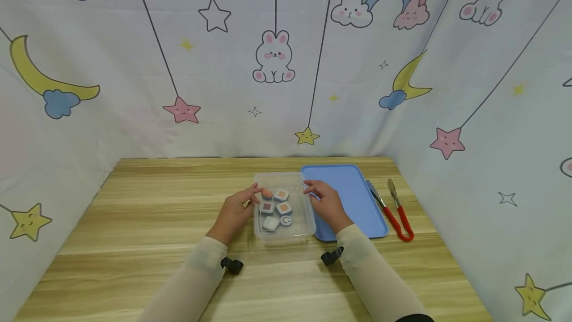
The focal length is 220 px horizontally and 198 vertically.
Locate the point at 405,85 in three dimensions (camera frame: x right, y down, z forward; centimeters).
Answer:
(35.8, -25.9, 67.4)

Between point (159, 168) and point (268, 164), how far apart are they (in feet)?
1.208

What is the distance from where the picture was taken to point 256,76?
0.586 metres

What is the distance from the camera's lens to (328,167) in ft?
2.560

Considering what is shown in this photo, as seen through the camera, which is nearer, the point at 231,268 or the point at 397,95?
the point at 231,268

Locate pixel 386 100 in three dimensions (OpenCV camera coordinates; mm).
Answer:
(302, -208, 683)

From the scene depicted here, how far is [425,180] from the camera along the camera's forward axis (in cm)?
69.4

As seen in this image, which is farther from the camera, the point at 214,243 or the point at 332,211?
the point at 332,211

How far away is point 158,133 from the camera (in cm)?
69.8

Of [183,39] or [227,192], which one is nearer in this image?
[183,39]

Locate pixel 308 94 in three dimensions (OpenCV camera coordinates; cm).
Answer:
(5.5, -21.8, 65.3)

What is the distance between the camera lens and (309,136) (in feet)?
2.545

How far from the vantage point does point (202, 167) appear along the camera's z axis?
30.17 inches

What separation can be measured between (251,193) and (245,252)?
0.562 ft

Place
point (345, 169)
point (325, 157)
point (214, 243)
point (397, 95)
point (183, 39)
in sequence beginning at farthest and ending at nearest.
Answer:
point (325, 157) > point (345, 169) > point (397, 95) > point (183, 39) > point (214, 243)

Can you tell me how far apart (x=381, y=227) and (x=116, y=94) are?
33.03 inches

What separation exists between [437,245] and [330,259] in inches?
13.11

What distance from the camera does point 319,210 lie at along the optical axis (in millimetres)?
548

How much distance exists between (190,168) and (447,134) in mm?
808

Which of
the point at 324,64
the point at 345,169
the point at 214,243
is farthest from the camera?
the point at 345,169

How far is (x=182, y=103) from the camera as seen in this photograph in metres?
0.639

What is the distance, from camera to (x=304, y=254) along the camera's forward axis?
568mm

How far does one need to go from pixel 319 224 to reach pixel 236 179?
320 millimetres
